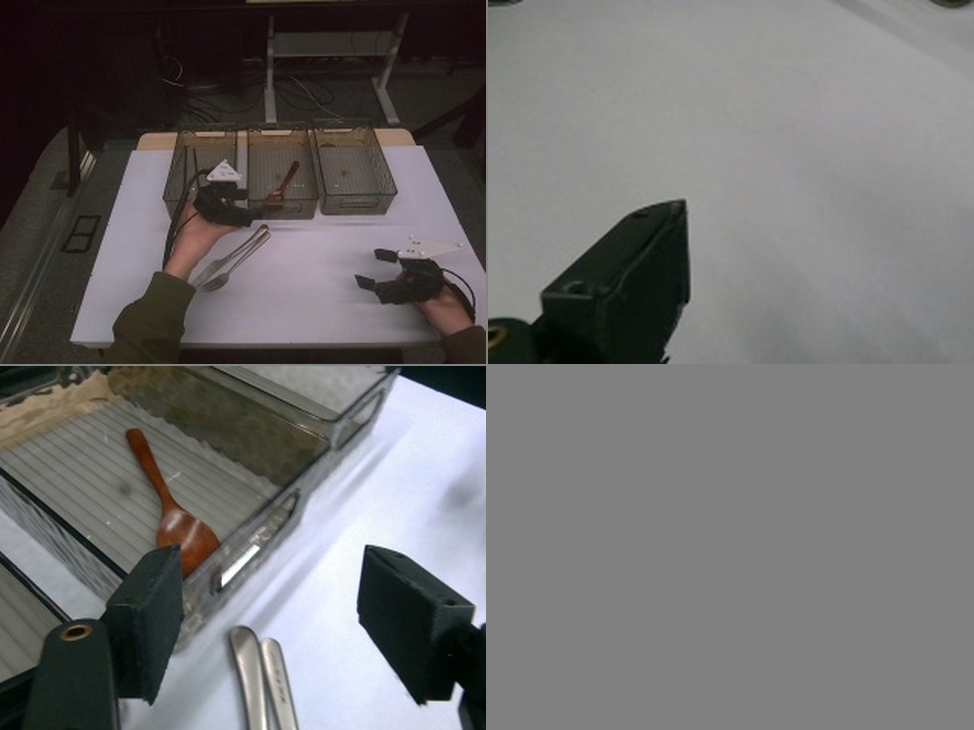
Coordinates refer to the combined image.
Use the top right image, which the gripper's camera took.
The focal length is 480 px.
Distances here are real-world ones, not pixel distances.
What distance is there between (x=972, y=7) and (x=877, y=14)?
1.75 inches

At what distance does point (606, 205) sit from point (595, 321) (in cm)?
11.7

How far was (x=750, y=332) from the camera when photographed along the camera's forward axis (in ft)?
0.45

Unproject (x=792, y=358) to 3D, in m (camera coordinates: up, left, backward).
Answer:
(-0.049, -0.017, -0.129)

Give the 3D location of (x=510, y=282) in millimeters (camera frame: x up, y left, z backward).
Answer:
(-33, 71, -169)

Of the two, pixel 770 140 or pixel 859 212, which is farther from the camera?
pixel 770 140

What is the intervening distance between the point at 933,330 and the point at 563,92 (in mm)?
186

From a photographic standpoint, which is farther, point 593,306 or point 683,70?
point 683,70

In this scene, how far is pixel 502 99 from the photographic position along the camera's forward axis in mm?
236

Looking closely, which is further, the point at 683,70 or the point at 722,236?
the point at 683,70

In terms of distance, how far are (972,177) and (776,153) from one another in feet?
0.23

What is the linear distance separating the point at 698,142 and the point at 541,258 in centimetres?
6.8

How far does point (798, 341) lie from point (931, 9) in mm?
166

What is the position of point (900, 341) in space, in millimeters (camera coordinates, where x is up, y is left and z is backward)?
(-44, -47, -124)

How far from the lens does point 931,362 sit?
11.8 centimetres

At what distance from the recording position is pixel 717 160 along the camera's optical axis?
0.18 m

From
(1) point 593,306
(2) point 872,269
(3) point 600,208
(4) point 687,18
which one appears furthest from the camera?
(4) point 687,18

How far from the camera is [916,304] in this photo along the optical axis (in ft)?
0.42

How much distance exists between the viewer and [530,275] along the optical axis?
0.553 feet

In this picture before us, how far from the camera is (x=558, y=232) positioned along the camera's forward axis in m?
0.18

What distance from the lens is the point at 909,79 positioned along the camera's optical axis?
186mm

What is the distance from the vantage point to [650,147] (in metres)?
0.19

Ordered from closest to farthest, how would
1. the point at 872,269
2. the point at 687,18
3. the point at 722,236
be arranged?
the point at 872,269, the point at 722,236, the point at 687,18
